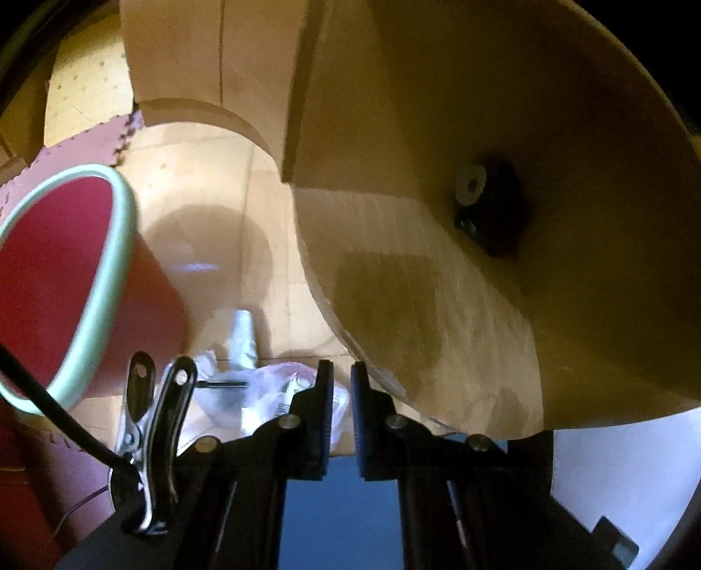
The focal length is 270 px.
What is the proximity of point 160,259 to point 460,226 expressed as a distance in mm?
493

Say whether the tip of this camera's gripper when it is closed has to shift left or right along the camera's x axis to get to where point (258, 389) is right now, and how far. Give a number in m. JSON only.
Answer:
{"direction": "left", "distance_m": 0.093}

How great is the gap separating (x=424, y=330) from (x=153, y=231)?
0.47 m

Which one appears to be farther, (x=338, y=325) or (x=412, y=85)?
(x=338, y=325)

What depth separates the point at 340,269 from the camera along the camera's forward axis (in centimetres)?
31.5

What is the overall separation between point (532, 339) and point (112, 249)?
531mm

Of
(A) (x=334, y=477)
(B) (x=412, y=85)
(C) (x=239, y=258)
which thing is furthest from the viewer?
(C) (x=239, y=258)

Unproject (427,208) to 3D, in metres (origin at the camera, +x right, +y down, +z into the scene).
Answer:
(0.134, -0.138, 0.379)

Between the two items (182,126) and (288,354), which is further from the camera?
(182,126)

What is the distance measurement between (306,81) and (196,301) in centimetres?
33.7

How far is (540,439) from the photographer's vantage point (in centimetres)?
32.7

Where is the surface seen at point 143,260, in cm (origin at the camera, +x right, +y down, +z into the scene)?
(-18.1, -3.5, 19.9)

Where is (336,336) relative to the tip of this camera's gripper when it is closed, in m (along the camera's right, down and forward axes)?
(-0.003, 0.022, 0.282)

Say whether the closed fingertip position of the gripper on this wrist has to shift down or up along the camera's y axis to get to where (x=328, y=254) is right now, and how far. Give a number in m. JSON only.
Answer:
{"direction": "up", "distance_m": 0.087}

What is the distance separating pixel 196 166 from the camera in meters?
0.45

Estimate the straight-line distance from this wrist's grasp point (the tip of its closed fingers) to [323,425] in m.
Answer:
0.04

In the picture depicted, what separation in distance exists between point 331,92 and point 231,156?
0.37 meters

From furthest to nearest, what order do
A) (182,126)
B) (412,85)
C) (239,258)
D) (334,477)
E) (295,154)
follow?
(182,126), (239,258), (334,477), (295,154), (412,85)

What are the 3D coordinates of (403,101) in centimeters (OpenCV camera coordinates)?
(6.6, -20.0, 21.4)

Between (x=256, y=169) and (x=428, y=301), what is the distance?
0.41 meters

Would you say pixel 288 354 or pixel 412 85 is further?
pixel 288 354

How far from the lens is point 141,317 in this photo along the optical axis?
199 millimetres

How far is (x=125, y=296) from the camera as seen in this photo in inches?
6.29

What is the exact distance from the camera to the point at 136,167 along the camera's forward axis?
1.389 feet

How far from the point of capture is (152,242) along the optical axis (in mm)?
386

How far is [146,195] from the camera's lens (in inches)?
16.11

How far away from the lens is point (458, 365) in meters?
0.31
